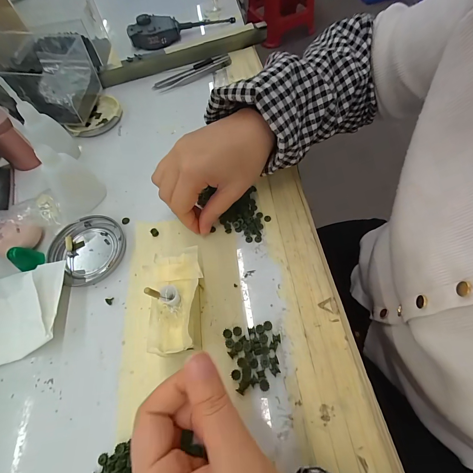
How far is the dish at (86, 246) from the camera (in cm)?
28.3
